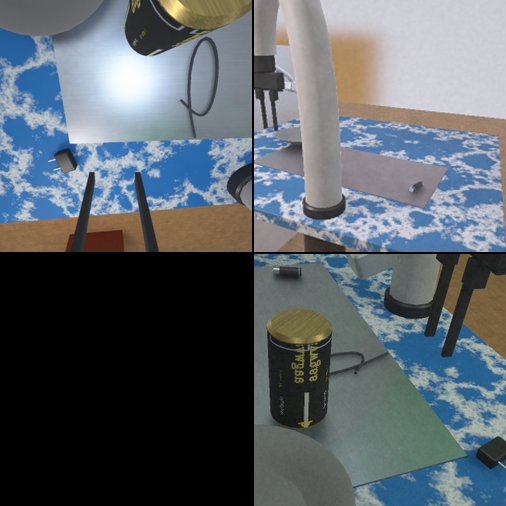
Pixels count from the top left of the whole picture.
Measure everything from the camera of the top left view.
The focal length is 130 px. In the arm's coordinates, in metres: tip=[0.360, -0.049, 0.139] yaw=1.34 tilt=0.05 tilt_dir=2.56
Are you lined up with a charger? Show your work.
Charger: pixel (64, 160)
Going straight down, the gripper lands at: (113, 130)
Gap right in the image ≈ -0.081 m
Gap up in the image ≈ -0.048 m
Image right, in the arm's axes = (cos(yaw), sin(yaw)) = (cos(1.34), sin(1.34)) = (0.229, 0.973)
Image up, in the arm's axes = (-sin(yaw), cos(yaw)) = (-0.973, 0.229)
Move = gap right * image right + gap up * image up = -0.081 * (0.229, 0.973) + (-0.048) * (-0.973, 0.229) = (0.028, -0.090) m
Goal = tip + move = (0.360, -0.049) + (0.028, -0.090) = (0.388, -0.139) m
Distance to move = sqrt(0.028^2 + (-0.090)^2) = 0.094 m
Lined up (within 0.02 m)? 0.094 >= 0.02, so no
